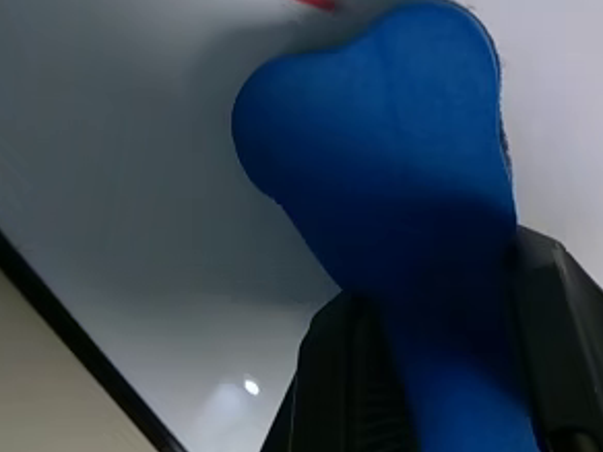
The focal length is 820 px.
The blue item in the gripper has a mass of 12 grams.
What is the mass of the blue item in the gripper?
The blue item has a mass of 12 grams.
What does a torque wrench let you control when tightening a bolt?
How much twisting force is applied
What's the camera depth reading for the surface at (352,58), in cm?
11.7 cm.
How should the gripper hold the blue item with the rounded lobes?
Grip it firmly by its narrower middle, without squeezing harder than needed.
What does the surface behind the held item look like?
Smooth, pale and slightly shiny
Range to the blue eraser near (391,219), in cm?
12.4 cm.
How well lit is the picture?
Dim, with heavy shadows
